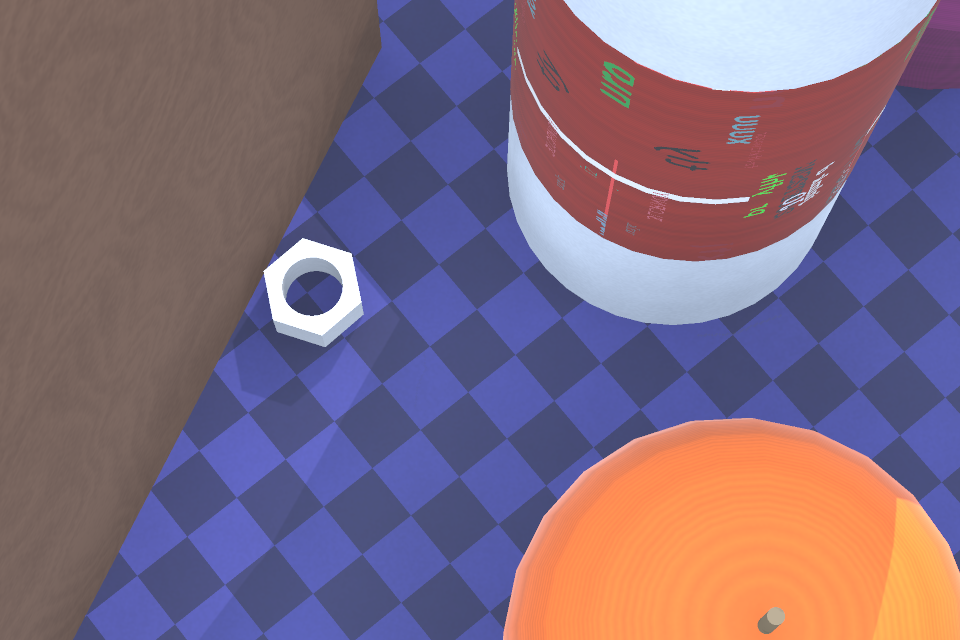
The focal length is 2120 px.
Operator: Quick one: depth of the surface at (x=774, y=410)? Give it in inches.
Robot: About 15.0 inches.
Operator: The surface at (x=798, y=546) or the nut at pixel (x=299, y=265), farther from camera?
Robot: The nut at pixel (x=299, y=265) sits farther back.
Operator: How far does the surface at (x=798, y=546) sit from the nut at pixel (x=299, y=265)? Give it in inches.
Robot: approx 4.6 inches
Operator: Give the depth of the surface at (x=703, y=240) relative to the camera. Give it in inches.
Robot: 13.2 inches, roughly.
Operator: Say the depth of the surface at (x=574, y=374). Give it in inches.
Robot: The depth is 15.1 inches.
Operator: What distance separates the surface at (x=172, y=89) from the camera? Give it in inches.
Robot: Close to 11.3 inches.
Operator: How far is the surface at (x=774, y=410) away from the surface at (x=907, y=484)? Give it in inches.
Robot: Around 1.1 inches.
